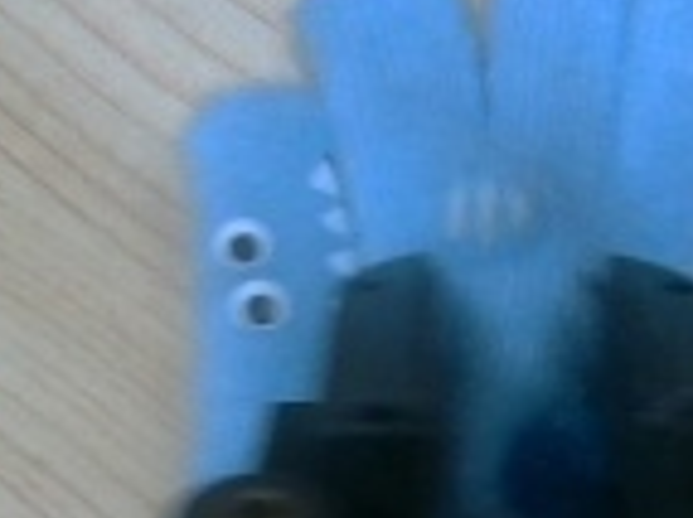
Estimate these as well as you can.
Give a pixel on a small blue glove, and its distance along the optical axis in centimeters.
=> <574, 133>, 10.1 cm
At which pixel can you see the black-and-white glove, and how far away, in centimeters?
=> I don't see any black-and-white glove in this image.
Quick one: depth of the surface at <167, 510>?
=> 11.1 cm
